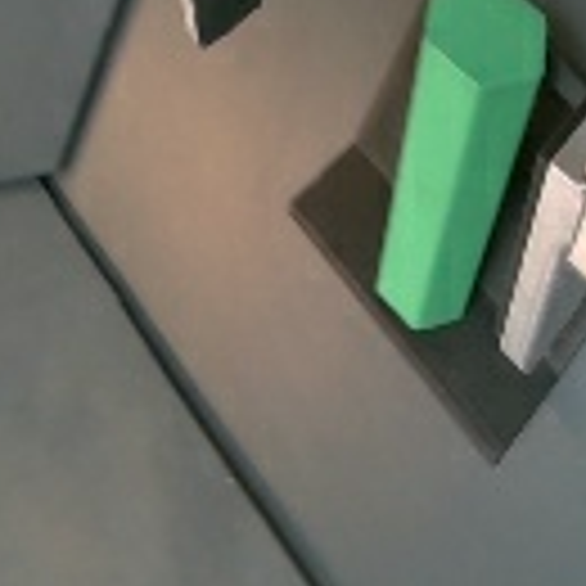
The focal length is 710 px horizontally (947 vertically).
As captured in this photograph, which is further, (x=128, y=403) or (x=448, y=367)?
(x=128, y=403)

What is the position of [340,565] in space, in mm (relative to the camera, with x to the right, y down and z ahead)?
(24, 104, 358)

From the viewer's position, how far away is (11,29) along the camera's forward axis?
0.40m

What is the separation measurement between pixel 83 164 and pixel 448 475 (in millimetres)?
258

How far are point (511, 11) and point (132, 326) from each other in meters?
0.27

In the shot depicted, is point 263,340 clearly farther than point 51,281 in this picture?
No

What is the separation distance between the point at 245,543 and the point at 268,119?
0.16m

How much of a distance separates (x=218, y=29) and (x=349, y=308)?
0.621 feet

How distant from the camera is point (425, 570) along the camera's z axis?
0.33 m

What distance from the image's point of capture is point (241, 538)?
367mm

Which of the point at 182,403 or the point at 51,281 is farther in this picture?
the point at 51,281

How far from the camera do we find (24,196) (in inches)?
17.51

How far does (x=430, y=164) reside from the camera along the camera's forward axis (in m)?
0.23

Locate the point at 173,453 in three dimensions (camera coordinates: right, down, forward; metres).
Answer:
(-0.064, 0.065, 0.384)

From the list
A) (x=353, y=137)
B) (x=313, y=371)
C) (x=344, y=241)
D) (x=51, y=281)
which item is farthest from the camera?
(x=51, y=281)

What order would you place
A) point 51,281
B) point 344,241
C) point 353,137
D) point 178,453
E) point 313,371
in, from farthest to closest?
point 51,281, point 178,453, point 313,371, point 353,137, point 344,241

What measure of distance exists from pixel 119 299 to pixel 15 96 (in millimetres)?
107

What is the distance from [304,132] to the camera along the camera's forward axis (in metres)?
0.34

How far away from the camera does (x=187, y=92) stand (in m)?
0.38

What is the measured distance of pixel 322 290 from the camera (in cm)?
34.8

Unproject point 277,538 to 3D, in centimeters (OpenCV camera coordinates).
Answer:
(-0.8, 9.7, 37.3)

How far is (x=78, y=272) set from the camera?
0.42m

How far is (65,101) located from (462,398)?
273 millimetres
